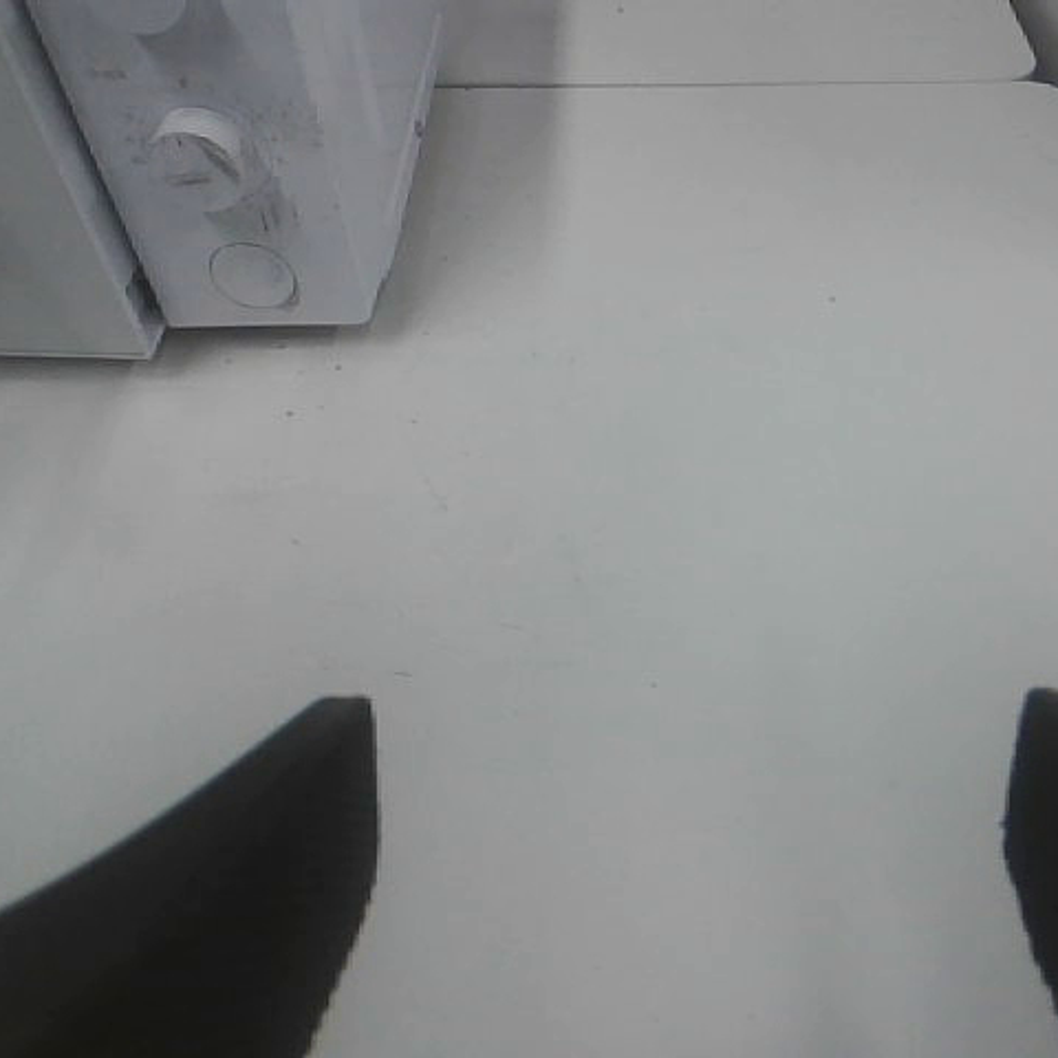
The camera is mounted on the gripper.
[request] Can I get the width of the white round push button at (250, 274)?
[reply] 1.4 inches or so.
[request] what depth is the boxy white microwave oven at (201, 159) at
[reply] 16.9 inches from the camera.
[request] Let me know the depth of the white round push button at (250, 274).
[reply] Estimated at 19.4 inches.
